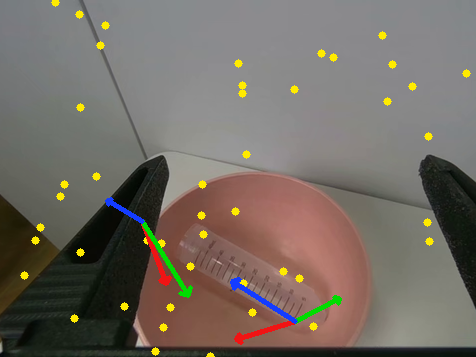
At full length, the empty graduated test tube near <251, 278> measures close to 120 mm.
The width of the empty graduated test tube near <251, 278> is 29 mm.
